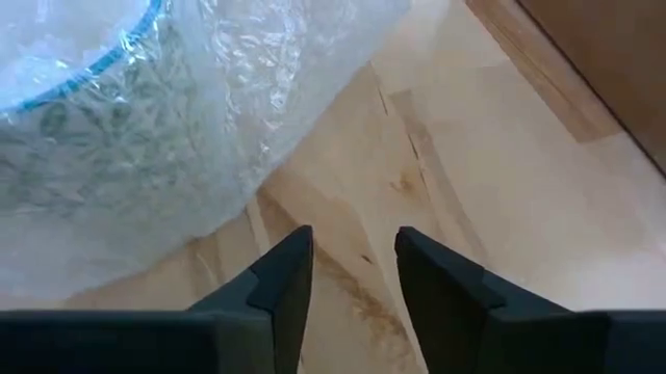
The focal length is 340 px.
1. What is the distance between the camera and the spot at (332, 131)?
The distance between the lens and the spot at (332, 131) is 183 millimeters.
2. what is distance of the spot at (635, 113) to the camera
The z-distance from the camera to the spot at (635, 113) is 194 millimeters.
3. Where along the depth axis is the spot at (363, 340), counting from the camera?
The z-distance from the camera to the spot at (363, 340) is 139 millimeters.
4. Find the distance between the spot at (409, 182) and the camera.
In camera coordinates, the spot at (409, 182) has a depth of 172 millimeters.
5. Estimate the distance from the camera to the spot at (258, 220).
From where the picture was taken, the spot at (258, 220) is about 158 millimeters away.
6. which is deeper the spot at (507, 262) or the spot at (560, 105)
Comparing the spot at (560, 105) and the spot at (507, 262), the more distant object is the spot at (560, 105).
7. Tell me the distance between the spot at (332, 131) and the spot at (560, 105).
Going straight from the spot at (332, 131) to the spot at (560, 105) covers 142 millimeters.
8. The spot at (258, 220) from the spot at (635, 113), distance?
distance from the spot at (258, 220) to the spot at (635, 113) is roughly 221 millimeters
